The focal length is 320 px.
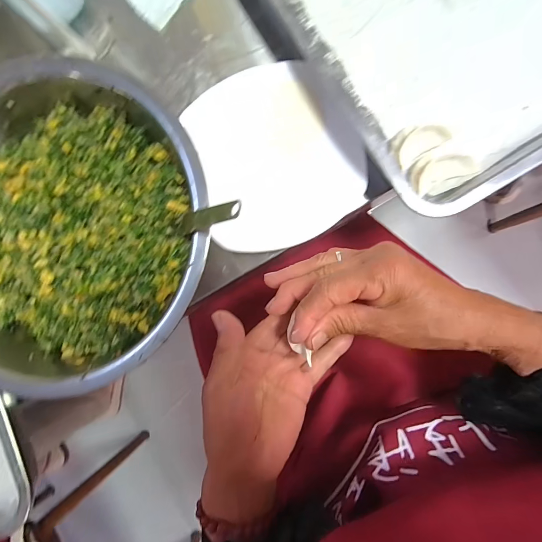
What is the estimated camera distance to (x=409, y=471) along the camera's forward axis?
0.252m

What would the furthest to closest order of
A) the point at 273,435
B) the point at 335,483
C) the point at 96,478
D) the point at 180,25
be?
the point at 96,478 → the point at 180,25 → the point at 335,483 → the point at 273,435

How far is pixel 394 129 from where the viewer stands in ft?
1.060

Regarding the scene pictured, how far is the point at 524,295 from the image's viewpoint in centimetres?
83.8

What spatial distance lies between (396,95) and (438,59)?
56 millimetres

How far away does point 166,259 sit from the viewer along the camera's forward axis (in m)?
0.276

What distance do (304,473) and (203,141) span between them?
33.1 centimetres

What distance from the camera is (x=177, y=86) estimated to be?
0.352m

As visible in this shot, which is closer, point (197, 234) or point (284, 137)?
point (197, 234)

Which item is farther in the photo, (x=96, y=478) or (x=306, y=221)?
(x=96, y=478)

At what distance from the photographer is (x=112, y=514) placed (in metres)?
0.982

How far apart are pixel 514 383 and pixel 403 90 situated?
11.34 inches

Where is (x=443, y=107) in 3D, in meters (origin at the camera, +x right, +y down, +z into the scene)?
(0.176, -0.165, 0.324)

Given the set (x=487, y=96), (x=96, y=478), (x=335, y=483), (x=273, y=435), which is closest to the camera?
(x=273, y=435)

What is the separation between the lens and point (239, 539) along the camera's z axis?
0.752 ft

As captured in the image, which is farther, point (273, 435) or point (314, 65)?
point (314, 65)

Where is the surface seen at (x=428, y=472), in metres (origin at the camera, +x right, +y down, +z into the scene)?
(0.123, 0.157, 0.249)

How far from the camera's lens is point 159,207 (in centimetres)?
29.8

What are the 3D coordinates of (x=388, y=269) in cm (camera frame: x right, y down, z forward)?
(7.5, -0.1, 20.3)

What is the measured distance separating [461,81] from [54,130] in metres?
0.402

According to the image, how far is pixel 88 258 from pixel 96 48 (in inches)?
9.74

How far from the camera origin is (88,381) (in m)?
0.258

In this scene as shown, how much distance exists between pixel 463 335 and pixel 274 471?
6.47 inches
